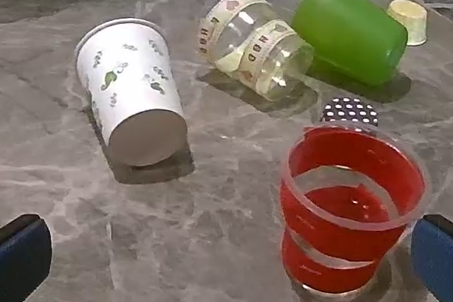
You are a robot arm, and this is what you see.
(1) Which direction would be a mistaken instruction for sliding from the white paper cup at pixel <123, 62> over to the green cup at pixel <352, 35> in this image, left or right?
Solution: left
(2) If the white paper cup at pixel <123, 62> were mistakenly moved to exactly where the green cup at pixel <352, 35> is, would it shift to the left or right?
Solution: right
